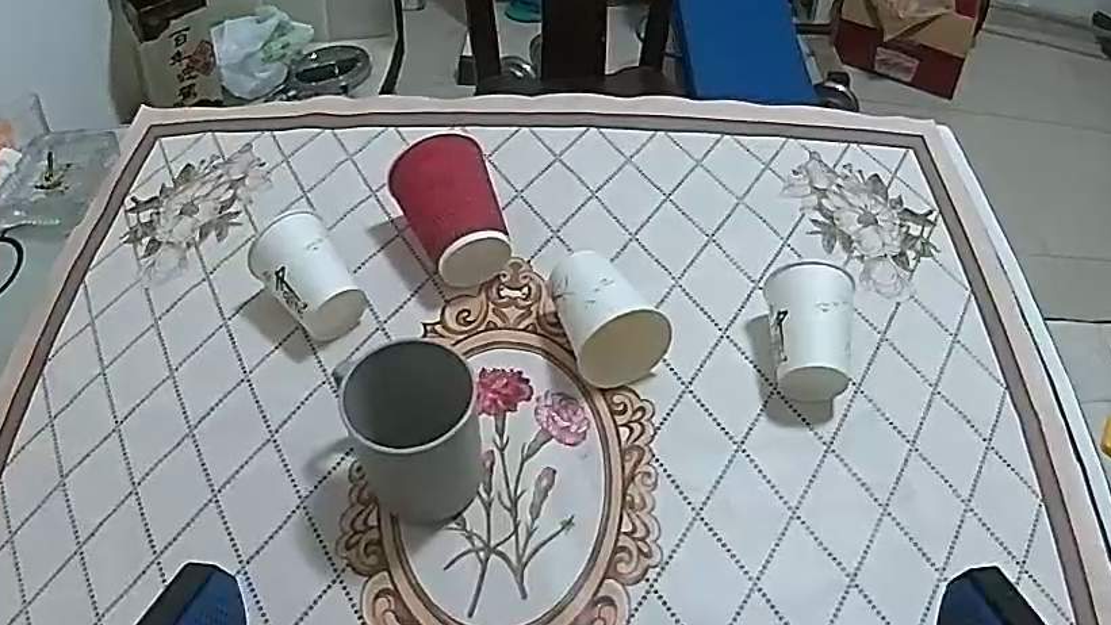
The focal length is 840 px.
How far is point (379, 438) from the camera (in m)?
0.524
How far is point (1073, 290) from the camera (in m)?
1.754
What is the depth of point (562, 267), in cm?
63.9
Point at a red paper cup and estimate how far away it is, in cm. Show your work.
Pixel: (441, 180)
Opposite edges: (421, 140), (489, 277)
Size in pixels = √((489 − 421)² + (277 − 140)²) = 153 px
Real size ≈ 13.0 cm
Distance from the camera = focal length × real size / size in pixels = 840 × 13.0 / 153 = 71.4 cm
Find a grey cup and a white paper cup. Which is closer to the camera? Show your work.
Grey cup: at (410, 394), depth ≈ 52.7 cm
White paper cup: at (613, 333), depth ≈ 59.0 cm
Comparison: 52.7 < 59.0
Closer: grey cup
